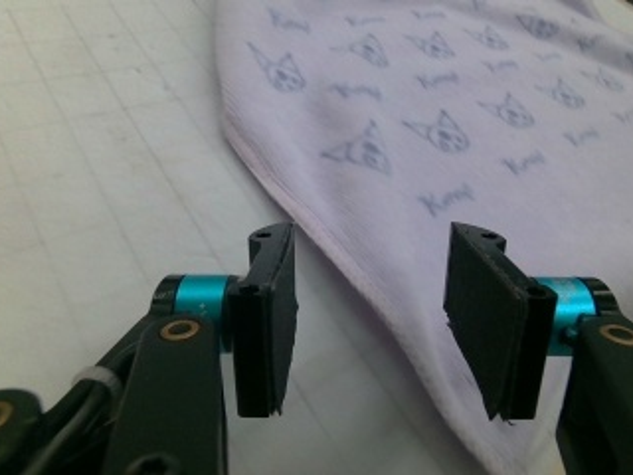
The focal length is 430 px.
pixel (501, 72) camera depth (centimeters): 25
camera distance difference pixel (402, 386) vs pixel (204, 325) (centimeters): 5
pixel (58, 183) depth value (centimeters): 13
distance from camera to pixel (16, 113) (centimeters): 15
closer to camera (pixel (349, 289) vs pixel (42, 94)): pixel (349, 289)
